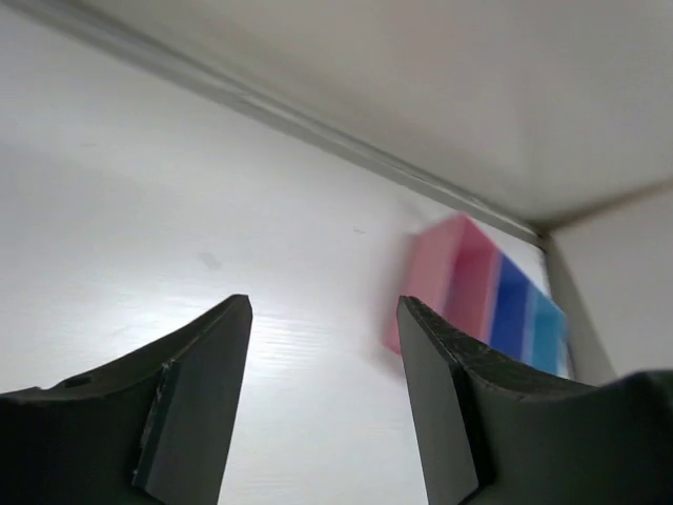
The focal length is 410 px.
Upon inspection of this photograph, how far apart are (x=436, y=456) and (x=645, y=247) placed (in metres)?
0.729

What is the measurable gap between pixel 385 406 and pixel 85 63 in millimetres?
408

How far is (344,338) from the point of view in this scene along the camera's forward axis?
408mm

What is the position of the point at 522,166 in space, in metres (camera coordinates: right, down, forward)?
(0.265, -0.133, 0.594)

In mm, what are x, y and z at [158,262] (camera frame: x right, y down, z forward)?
(-141, 3, 320)

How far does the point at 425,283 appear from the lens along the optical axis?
1.443 ft

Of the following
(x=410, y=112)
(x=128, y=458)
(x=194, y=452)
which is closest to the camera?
(x=128, y=458)

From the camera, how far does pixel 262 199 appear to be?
40.1cm

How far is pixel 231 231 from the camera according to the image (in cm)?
36.9

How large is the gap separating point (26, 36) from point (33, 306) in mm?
214

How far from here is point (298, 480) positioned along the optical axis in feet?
1.091

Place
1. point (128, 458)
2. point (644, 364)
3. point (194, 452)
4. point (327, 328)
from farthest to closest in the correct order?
1. point (644, 364)
2. point (327, 328)
3. point (194, 452)
4. point (128, 458)

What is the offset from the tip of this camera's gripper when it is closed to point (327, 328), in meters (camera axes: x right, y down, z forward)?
(-0.006, 0.052, 0.249)

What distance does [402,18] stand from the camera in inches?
14.78

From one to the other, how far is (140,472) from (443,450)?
59 mm

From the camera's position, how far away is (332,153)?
48.8 centimetres

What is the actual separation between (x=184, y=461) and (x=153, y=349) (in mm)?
25

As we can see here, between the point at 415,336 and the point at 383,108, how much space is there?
16.60 inches

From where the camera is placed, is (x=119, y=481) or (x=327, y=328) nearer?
(x=119, y=481)

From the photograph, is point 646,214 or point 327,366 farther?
point 646,214

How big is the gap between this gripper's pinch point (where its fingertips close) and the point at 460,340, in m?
0.062

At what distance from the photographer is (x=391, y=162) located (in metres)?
0.558

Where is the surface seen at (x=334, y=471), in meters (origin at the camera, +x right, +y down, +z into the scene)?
(-0.004, 0.185, 0.355)

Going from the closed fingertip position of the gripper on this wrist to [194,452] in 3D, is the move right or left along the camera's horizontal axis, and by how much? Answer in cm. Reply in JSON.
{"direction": "left", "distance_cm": 2.7}

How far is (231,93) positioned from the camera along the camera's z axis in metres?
0.427

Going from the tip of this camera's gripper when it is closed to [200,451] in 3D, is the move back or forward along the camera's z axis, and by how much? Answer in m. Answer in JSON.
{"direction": "back", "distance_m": 0.054}

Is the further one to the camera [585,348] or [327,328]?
[585,348]
